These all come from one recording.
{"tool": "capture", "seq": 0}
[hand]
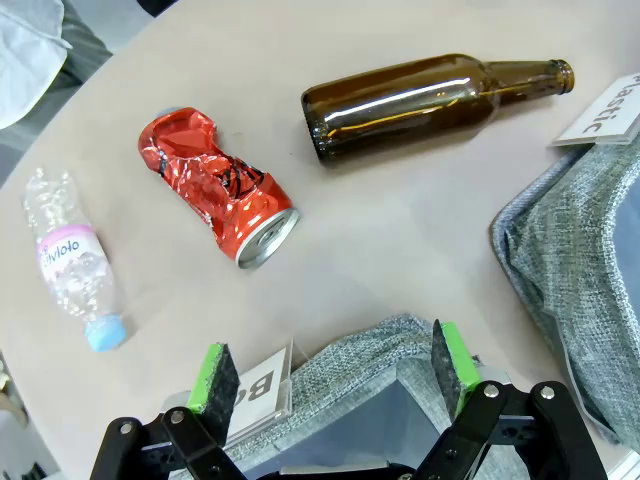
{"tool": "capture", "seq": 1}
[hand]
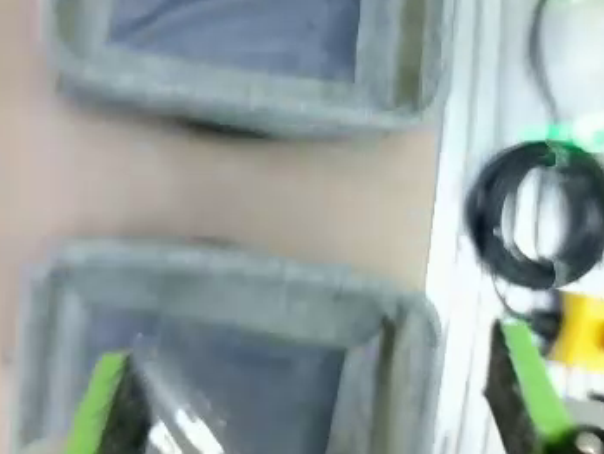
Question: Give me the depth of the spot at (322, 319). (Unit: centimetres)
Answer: 38.2cm.

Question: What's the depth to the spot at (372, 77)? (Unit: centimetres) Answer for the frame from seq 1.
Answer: 40.4cm.

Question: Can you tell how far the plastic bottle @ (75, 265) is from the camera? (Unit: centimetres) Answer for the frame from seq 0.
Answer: 22.9cm.

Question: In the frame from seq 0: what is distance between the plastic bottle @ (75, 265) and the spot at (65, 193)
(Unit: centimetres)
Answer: 8.9cm.

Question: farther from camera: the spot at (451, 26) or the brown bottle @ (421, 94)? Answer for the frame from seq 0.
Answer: The spot at (451, 26).

